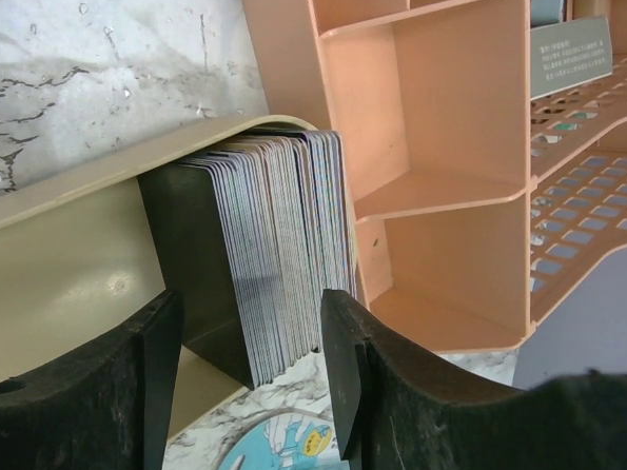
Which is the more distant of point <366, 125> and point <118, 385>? point <366, 125>
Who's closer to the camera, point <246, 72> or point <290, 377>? point <246, 72>
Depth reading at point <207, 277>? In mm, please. 161 mm
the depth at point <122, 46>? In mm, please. 165 mm
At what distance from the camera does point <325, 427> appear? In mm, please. 288 mm
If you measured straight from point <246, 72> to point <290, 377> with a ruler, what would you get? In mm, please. 167 mm
